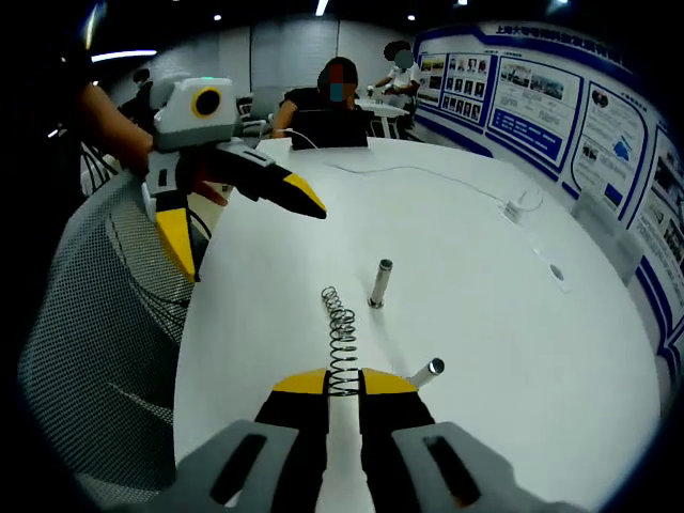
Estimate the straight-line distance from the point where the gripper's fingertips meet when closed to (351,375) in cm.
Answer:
6.0

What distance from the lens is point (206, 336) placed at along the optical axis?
0.185m

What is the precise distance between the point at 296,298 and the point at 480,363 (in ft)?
0.672

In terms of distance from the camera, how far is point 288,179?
0.568ft

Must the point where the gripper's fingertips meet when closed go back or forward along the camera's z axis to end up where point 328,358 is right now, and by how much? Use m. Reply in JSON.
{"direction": "forward", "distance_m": 0.060}

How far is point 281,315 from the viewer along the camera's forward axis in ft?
0.696

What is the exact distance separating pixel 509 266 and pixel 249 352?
0.373 m

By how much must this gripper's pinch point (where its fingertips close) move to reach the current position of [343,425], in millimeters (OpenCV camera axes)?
(-6, 66, 19)

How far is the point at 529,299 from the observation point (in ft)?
0.802

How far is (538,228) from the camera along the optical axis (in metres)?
0.400

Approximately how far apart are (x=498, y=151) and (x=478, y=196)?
240.4 cm

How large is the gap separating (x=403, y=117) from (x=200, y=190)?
253.5 cm

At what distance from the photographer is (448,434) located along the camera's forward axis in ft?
0.152

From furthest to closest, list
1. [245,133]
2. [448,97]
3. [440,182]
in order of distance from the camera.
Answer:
[448,97]
[245,133]
[440,182]

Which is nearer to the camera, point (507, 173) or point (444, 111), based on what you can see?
point (507, 173)

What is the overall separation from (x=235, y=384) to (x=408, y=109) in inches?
107.79

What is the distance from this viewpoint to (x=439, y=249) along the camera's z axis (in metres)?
0.301

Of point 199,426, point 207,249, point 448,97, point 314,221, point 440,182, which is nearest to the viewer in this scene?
point 199,426

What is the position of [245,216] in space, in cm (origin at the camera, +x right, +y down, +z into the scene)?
(-16.1, -7.7, 32.7)

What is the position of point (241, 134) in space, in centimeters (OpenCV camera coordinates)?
(-113.0, -140.2, 192.8)

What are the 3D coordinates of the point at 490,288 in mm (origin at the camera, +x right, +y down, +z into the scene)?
(193, 32, 256)

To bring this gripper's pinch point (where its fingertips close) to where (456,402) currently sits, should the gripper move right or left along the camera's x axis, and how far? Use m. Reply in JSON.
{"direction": "right", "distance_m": 0.097}

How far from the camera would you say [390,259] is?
0.280m

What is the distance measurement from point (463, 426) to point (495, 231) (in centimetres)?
34.9

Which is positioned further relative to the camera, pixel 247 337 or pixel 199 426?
pixel 247 337

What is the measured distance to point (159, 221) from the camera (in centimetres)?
9.8

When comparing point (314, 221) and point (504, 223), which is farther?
point (504, 223)
